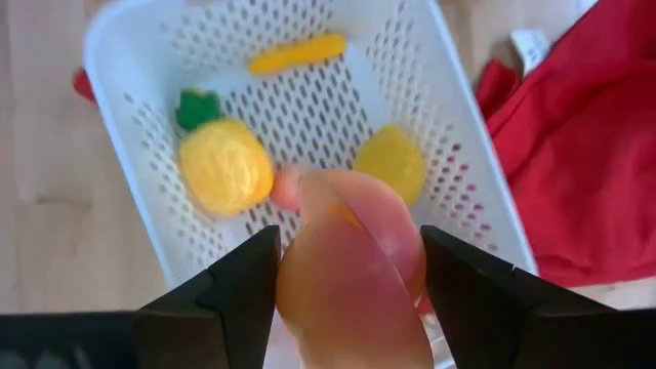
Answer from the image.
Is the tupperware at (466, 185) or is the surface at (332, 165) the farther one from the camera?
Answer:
The surface at (332, 165)
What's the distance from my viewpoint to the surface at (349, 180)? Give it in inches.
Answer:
Approx. 4.2 in
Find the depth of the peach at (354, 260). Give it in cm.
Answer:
Approx. 8.3 cm
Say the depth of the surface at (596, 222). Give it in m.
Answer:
Approx. 0.228 m
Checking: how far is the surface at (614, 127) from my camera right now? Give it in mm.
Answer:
Approx. 230 mm
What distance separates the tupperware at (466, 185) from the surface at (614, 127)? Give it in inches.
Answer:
Approx. 5.7 in
